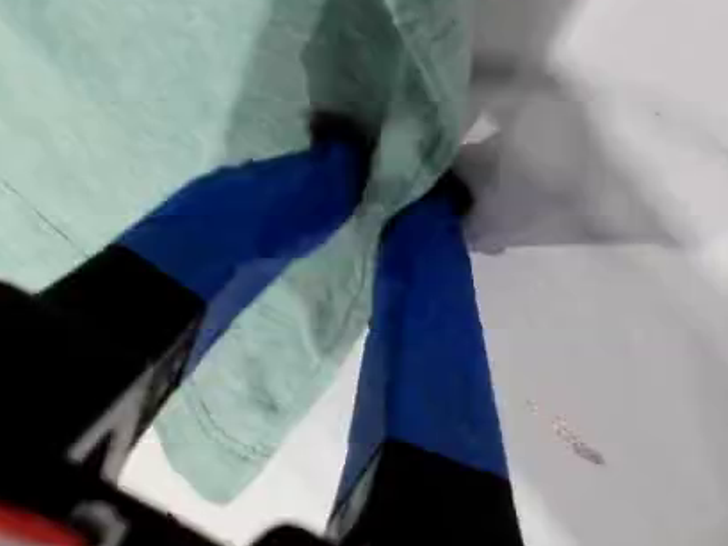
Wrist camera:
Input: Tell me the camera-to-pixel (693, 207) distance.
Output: around 14.3 cm
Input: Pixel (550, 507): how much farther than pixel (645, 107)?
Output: around 4.8 cm
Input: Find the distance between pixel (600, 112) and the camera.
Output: around 14.4 cm
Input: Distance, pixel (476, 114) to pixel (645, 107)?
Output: around 2.9 cm
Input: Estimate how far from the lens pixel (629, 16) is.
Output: around 13.5 cm
